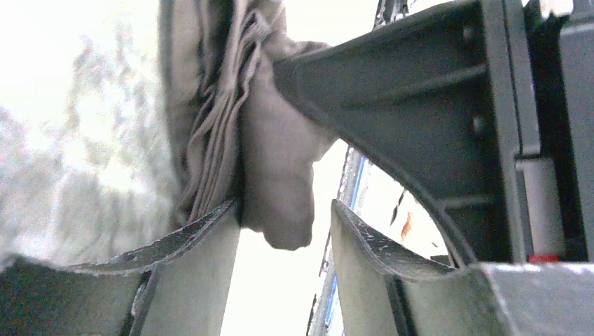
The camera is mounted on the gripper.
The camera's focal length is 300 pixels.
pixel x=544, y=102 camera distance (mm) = 87
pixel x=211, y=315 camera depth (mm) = 103
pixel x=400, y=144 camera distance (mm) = 105
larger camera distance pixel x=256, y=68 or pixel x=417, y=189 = pixel x=256, y=68
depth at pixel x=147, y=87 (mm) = 97
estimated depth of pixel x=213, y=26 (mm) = 112
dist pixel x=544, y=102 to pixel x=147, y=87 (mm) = 121
